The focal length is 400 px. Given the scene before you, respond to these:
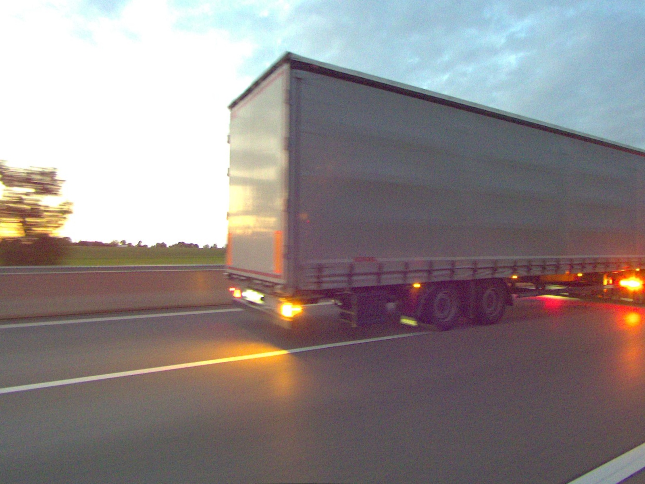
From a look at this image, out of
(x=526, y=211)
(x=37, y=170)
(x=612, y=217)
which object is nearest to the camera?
(x=526, y=211)

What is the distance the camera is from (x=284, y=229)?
5.36 meters

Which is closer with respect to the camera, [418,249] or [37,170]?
[418,249]

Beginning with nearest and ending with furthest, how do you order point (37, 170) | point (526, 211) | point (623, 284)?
1. point (526, 211)
2. point (623, 284)
3. point (37, 170)

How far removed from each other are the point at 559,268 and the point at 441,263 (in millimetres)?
3687

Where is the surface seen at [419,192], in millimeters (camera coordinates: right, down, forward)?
(1602, -774, 6641)

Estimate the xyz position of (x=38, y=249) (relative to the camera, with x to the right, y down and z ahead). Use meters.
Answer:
(-18.48, 0.50, 25.18)

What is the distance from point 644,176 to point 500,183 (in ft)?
20.1

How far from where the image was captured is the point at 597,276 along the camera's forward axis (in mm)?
10544

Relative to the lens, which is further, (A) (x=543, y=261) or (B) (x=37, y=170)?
(B) (x=37, y=170)

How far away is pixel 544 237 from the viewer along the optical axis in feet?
28.0

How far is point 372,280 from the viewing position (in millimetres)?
6042

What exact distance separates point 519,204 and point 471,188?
1567 mm

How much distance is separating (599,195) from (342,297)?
7.60m

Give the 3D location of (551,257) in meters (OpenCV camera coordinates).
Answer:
(4.90, 0.32, 8.69)

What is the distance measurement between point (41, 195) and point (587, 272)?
3102cm

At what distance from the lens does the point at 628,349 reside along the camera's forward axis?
6.13 meters

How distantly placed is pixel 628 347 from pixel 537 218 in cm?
302

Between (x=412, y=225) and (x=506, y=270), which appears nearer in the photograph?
(x=412, y=225)

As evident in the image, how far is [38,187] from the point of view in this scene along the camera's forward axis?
25373 mm

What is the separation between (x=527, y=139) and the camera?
8.17 metres

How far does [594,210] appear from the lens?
9.65 metres

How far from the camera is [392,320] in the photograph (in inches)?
251
